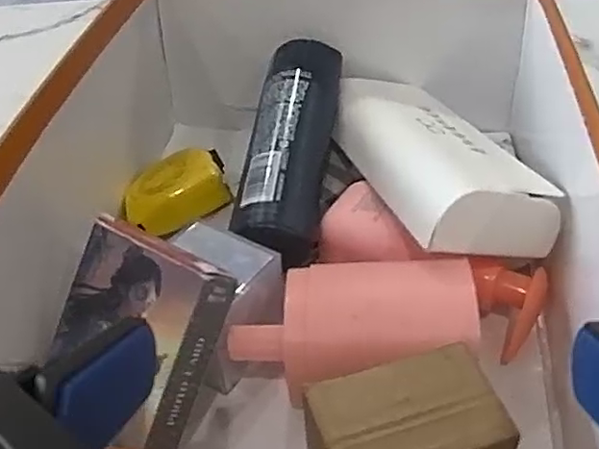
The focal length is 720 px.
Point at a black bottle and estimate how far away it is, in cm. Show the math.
Pixel: (286, 149)
Edges: (247, 146), (329, 160)
Span in the image = √((329 − 247)² + (160 − 146)²) = 83 px
Physical span ≈ 3.9 cm
Distance from the camera = focal length × physical span / span in the image = 720 × 3.9 / 83 = 33.8 cm
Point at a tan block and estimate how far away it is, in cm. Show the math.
Pixel: (411, 420)
Edges: (305, 412), (504, 407)
Span in the image = √((504 − 305)² + (412 − 407)²) = 199 px
Physical span ≈ 6.1 cm
Distance from the camera = focal length × physical span / span in the image = 720 × 6.1 / 199 = 22.1 cm
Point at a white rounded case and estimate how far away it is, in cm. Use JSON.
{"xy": [444, 173], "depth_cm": 27.8}
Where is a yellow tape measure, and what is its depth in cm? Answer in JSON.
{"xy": [171, 188], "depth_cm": 33.9}
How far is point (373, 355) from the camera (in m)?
0.245
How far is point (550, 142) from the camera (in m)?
0.317
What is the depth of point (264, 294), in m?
0.273
